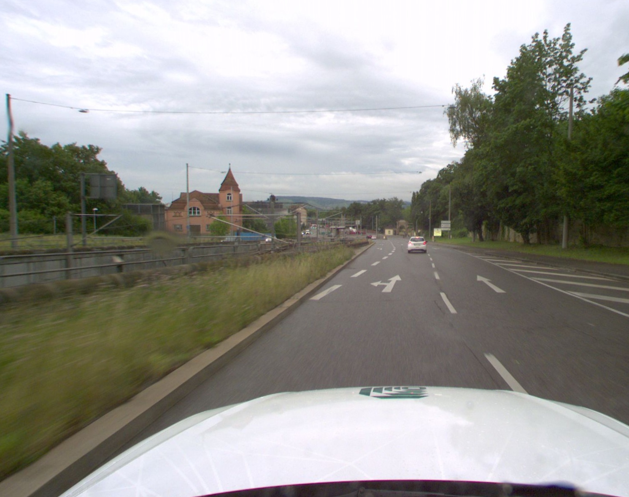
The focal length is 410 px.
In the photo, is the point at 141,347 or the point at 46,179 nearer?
the point at 141,347

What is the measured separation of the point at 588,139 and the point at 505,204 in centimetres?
1325

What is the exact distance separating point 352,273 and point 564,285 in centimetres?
864

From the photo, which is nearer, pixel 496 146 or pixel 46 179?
pixel 496 146

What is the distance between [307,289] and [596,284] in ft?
28.7

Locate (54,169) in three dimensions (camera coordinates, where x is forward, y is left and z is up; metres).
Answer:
(64.37, 35.22, 11.02)

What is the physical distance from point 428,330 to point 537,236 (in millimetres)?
37381

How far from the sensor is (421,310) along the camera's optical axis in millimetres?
8338

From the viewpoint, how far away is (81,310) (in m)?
6.81

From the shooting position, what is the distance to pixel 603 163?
17.9 m

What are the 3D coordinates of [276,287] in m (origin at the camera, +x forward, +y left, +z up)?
(9.81, 0.76, -0.88)

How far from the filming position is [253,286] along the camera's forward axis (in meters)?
9.74

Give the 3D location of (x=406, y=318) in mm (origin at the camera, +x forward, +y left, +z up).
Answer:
(7653, -1791, -1312)

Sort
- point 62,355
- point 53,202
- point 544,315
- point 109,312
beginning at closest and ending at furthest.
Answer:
point 62,355, point 109,312, point 544,315, point 53,202

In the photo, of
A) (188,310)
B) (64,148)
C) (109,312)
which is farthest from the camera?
(64,148)

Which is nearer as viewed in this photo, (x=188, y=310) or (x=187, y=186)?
(x=188, y=310)

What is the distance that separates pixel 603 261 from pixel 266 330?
17.8 m

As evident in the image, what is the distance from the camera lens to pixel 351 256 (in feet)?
91.3

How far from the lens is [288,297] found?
32.3 feet

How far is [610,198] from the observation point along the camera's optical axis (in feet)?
59.5

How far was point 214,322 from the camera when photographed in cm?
649

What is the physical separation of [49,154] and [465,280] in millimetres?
65842

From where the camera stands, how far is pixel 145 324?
5.68 meters
